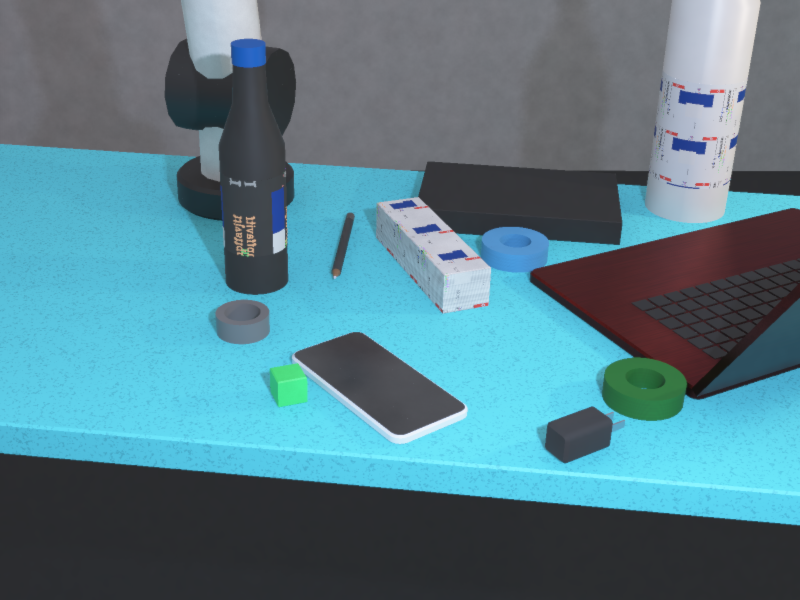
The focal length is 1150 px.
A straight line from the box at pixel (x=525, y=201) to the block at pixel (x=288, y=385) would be 16.8 in long.
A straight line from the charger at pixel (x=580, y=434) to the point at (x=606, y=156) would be 125.9 in long.
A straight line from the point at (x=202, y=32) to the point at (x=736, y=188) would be 118.7 in long.
